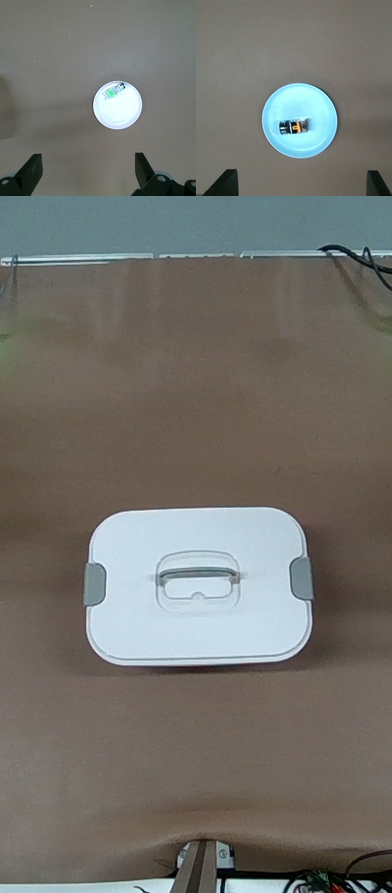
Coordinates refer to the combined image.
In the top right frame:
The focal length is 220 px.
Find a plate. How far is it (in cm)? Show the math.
Pixel: (320, 107)
Opposite edges: (272, 93), (326, 147)
Span in the image = √((326 − 272)² + (147 − 93)²) = 76 px
True span ≈ 18.6 cm
Depth = focal length × true span ÷ span in the image = 220 × 18.6 ÷ 76 = 53.8 cm
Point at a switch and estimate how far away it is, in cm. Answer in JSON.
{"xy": [294, 127], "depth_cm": 51.8}
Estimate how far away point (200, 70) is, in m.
0.56
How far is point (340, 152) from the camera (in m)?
0.55
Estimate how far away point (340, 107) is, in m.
0.54
